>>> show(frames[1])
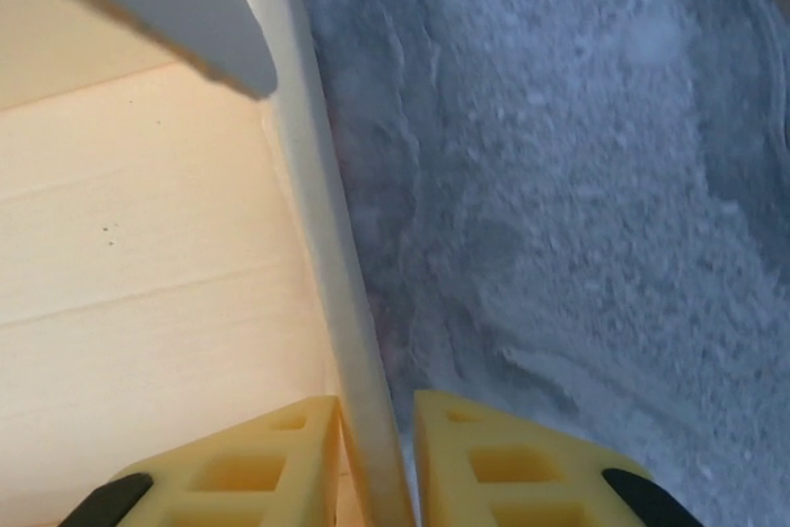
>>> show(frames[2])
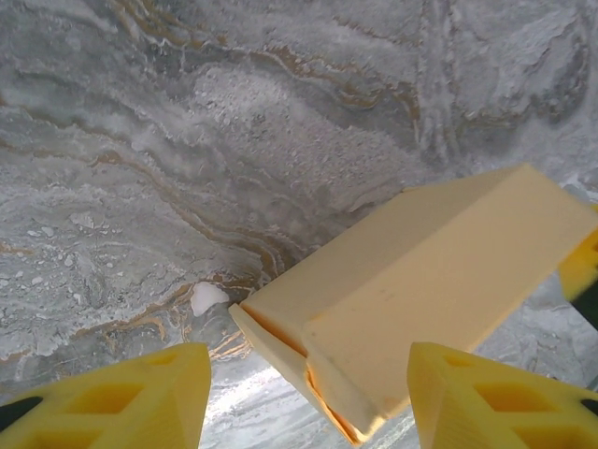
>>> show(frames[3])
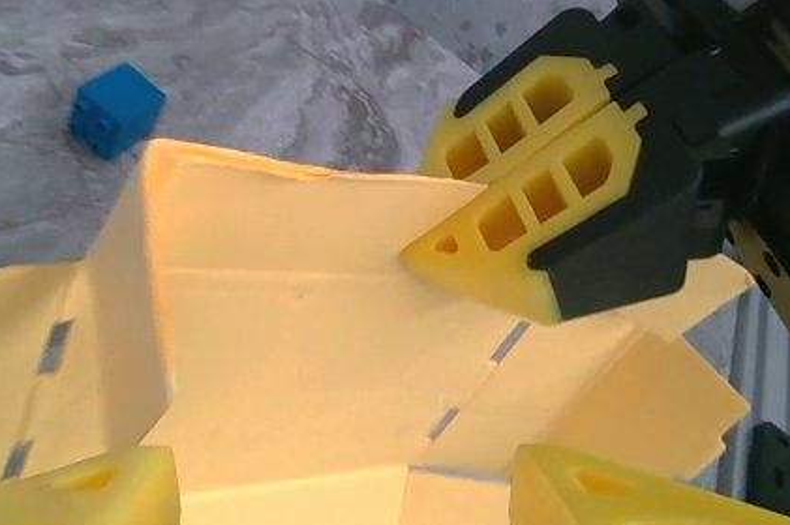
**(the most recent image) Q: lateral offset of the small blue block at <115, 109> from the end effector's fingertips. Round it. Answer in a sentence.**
Lining my fingers up with the small blue block at <115, 109> takes a sideways move of 0.12 meters to the left.

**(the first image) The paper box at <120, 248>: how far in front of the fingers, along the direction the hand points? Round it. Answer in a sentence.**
Counting only the direction the gripper points, the paper box at <120, 248> is ahead of the jaw tips by 0.03 meters.

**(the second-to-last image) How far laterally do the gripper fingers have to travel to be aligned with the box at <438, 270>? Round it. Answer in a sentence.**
Measured sideways from the fingers, the position of the box at <438, 270> is 0.05 meters to the right.

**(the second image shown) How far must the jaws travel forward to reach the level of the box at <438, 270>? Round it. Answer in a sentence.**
Ignoring sideways offset, the box at <438, 270> is ahead of the fingertips along the gripper's axis by 0.05 meters.

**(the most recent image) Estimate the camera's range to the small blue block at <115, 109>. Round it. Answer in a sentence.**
The small blue block at <115, 109> has a depth from the camera of 0.39 meters.

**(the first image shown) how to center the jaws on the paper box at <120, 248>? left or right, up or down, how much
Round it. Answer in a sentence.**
To face the paper box at <120, 248> head-on, the hand should translate 0.06 meters to the left and 0.02 meters up.

